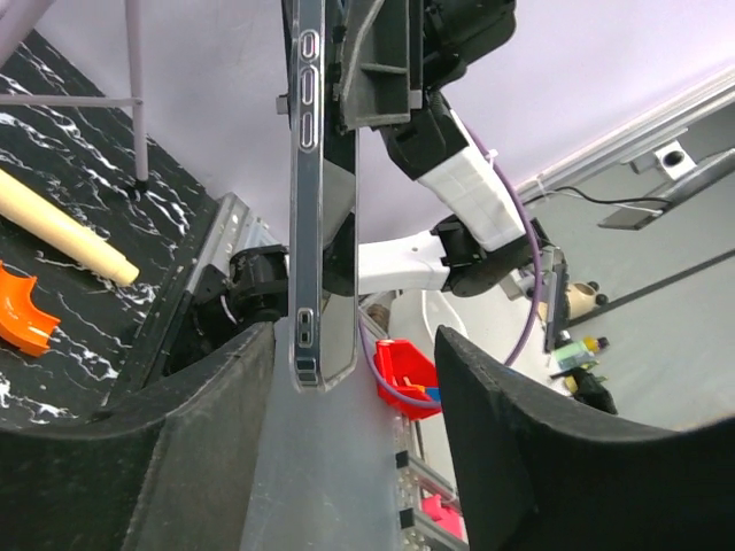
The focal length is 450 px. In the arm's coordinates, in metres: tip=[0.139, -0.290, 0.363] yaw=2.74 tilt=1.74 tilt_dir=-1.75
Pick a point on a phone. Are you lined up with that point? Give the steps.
Phone: at (323, 247)
Going straight down, the gripper lands at: (320, 352)
Offset right in the image ≈ -0.023 m
Offset up in the image ≈ 0.023 m
Image right, in the arm's axes = (cos(yaw), sin(yaw)) = (cos(2.74), sin(2.74)) = (-0.920, 0.391)
Image up, in the arm's axes = (-sin(yaw), cos(yaw)) = (-0.391, -0.920)
Move = offset right * image right + offset up * image up = -0.023 * (-0.920, 0.391) + 0.023 * (-0.391, -0.920) = (0.012, -0.030) m
Goal = tip + move = (0.139, -0.290) + (0.012, -0.030) = (0.151, -0.320) m
Length of the move = sqrt(0.012^2 + (-0.030)^2) = 0.032 m
Lined up (within 0.02 m)? 0.032 >= 0.02, so no
